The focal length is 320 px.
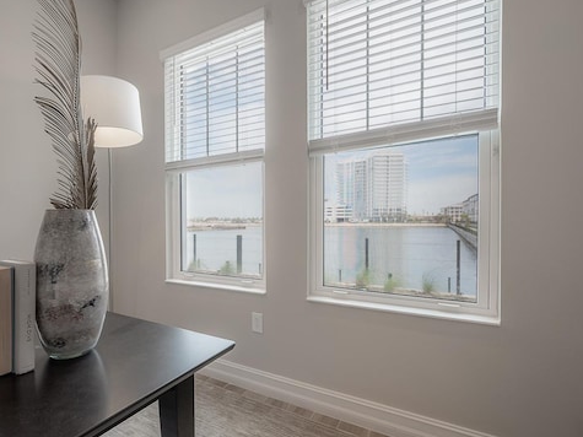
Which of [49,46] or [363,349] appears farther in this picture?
[363,349]

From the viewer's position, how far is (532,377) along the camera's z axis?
1427 millimetres

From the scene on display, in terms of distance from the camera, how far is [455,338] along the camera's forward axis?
154 cm

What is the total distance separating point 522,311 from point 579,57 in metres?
1.01

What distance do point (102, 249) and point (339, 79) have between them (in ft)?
5.06

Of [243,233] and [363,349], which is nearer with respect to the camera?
[363,349]

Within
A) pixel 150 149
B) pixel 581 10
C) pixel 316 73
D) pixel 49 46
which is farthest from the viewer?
pixel 150 149

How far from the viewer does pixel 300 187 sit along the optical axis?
1891 mm

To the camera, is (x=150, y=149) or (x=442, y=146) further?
(x=150, y=149)

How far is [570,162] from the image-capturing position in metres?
1.40

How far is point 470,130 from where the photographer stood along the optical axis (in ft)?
5.11

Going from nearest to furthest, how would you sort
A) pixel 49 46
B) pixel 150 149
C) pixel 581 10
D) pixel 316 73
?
pixel 49 46 → pixel 581 10 → pixel 316 73 → pixel 150 149

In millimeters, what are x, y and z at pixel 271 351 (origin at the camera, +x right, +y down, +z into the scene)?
(-131, 815, 1945)

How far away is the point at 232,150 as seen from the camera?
7.10ft

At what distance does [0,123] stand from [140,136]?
92 centimetres

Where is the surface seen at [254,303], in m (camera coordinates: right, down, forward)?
(-0.24, 0.54, 2.00)

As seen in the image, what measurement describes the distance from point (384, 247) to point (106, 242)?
2.21 m

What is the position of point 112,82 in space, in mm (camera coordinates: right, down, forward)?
(-967, -727, 1647)

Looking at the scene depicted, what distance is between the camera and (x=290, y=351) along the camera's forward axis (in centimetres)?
189

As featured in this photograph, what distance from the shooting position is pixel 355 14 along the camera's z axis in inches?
71.3

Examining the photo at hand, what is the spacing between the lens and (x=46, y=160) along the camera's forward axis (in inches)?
83.3

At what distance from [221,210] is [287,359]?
1075mm

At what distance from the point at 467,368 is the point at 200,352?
1.27 m
